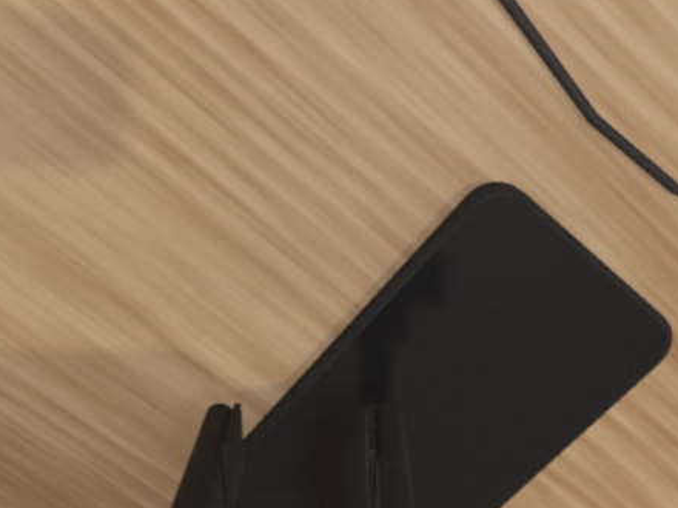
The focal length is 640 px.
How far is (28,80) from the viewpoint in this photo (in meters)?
0.157

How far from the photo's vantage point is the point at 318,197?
16.5 cm

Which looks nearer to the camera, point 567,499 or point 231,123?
point 231,123

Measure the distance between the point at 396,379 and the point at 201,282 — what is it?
0.058m

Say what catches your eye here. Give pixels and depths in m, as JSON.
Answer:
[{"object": "phone", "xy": [464, 379], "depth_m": 0.172}]

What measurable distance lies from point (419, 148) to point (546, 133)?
0.031 meters

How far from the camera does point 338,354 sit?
170 millimetres

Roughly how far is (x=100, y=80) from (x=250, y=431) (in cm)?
10.2

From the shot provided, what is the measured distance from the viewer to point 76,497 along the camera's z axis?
193 millimetres

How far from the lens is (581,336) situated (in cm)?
16.8

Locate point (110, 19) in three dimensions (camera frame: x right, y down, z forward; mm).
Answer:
(-54, -55, 152)

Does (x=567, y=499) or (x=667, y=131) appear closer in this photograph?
(x=667, y=131)

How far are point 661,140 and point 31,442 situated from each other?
19.1 cm

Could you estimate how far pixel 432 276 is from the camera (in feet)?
0.534

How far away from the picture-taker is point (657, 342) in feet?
0.552

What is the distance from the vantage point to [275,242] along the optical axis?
0.169 meters

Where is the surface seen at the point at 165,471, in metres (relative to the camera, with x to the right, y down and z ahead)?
(-0.051, 0.065, 0.190)
